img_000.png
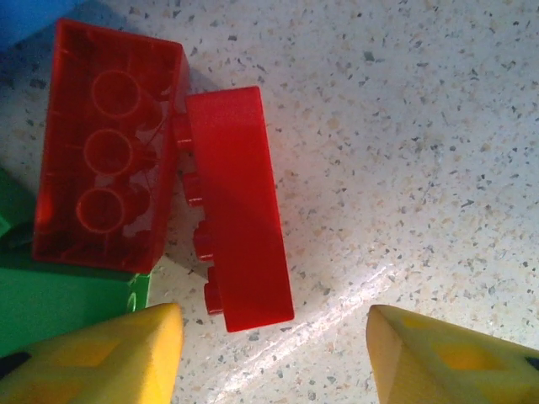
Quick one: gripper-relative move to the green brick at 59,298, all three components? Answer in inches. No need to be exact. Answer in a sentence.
My fingers reach the green brick at 59,298 once I move 2 inches to the left, 1 inch up and 0 inches back.
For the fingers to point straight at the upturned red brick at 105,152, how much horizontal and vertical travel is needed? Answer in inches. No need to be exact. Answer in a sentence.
For the TCP to aim directly at the upturned red brick at 105,152, the required in-plane correction is 2 inches to the left and 2 inches up.
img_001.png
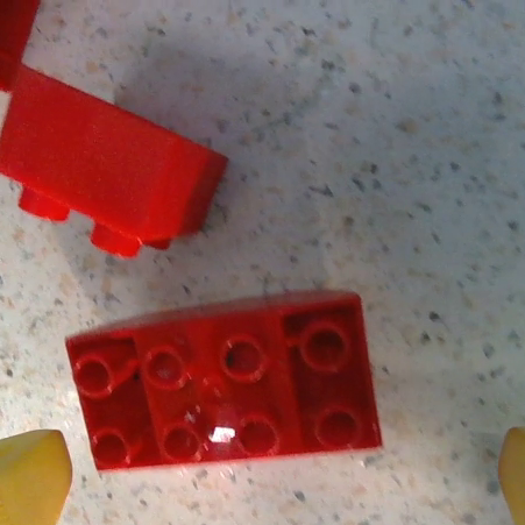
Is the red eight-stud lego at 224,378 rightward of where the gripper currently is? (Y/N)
N
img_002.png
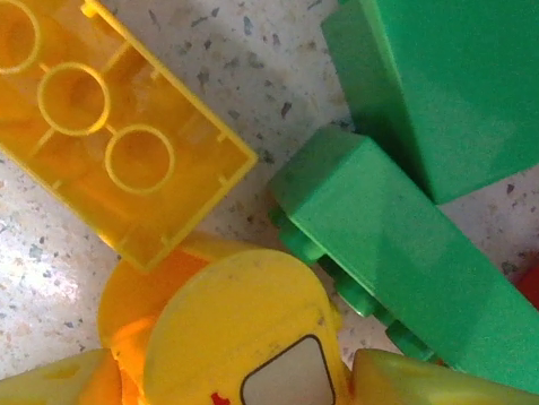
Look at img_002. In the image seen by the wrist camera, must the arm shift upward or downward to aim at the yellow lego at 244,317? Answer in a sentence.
In the gripper's camera frame, the direction toward the yellow lego at 244,317 is up.
